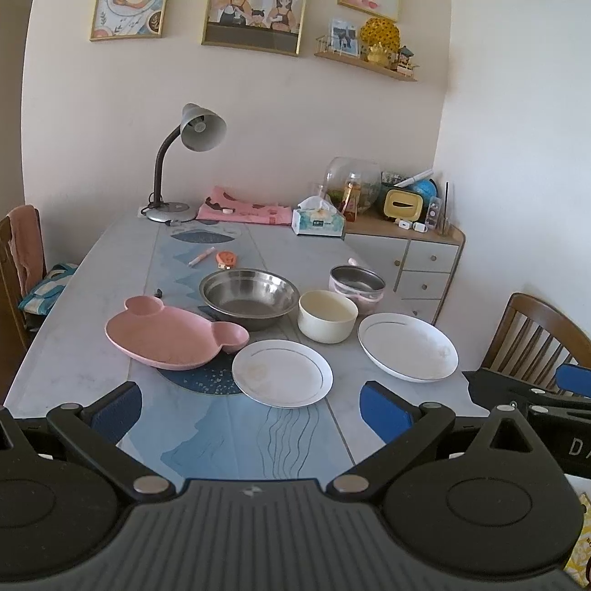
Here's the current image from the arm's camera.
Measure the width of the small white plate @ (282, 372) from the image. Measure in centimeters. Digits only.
15.7

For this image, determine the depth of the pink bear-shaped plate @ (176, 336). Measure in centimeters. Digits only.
55.9

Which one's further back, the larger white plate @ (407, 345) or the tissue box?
tissue box

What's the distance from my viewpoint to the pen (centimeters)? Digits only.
86.1

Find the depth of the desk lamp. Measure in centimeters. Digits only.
93.8

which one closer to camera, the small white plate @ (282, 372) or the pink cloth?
small white plate

